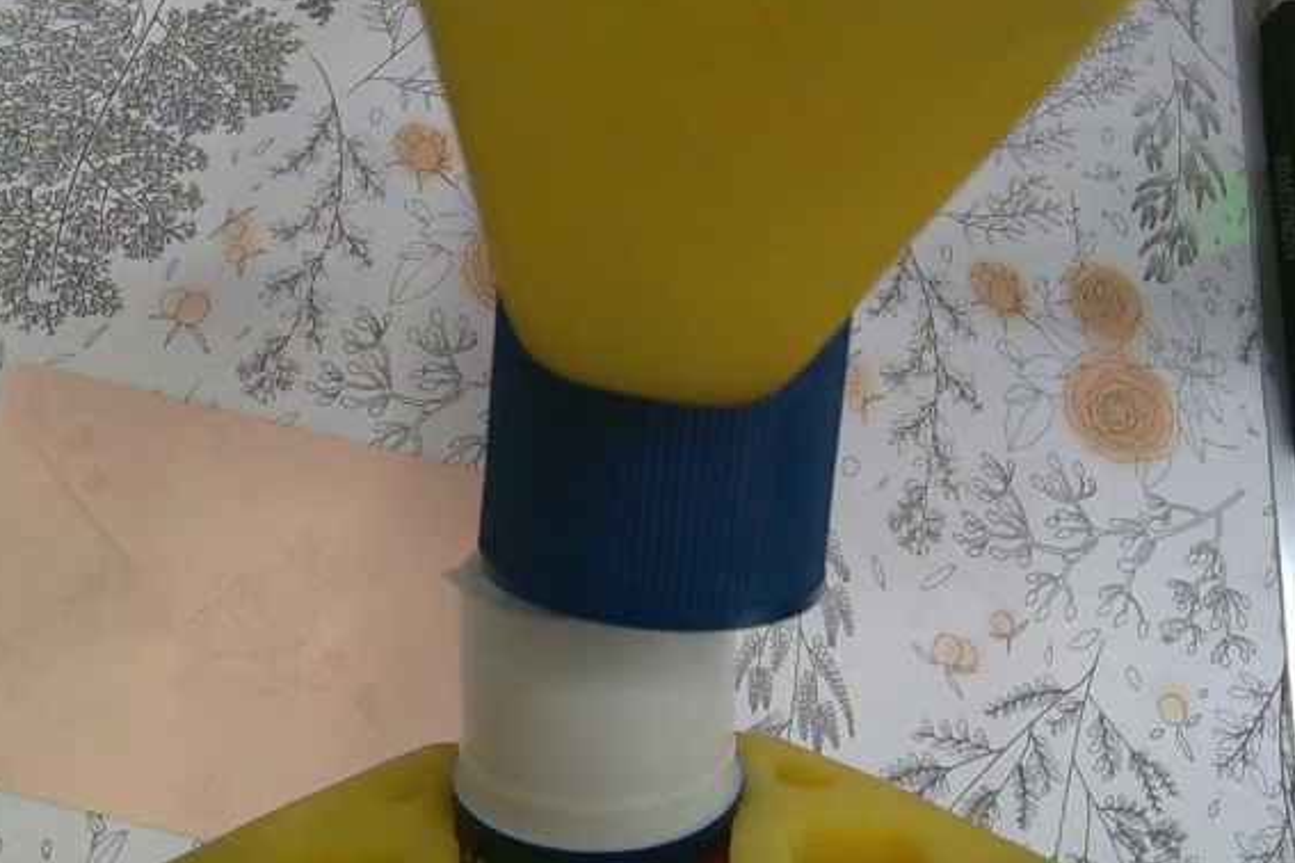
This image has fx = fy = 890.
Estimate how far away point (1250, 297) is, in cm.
31.3
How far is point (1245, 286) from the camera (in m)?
0.31
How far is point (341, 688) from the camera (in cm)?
23.7
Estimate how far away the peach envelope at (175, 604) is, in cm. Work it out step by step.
Actual size ≈ 11.1 cm
Opposite edges: (125, 816), (222, 412)
Size in pixels = sqrt((222 - 125)^2 + (816 - 412)^2) = 415 px
Depth = focal length * actual size / size in pixels = 890 * 11.1 / 415 = 23.8 cm
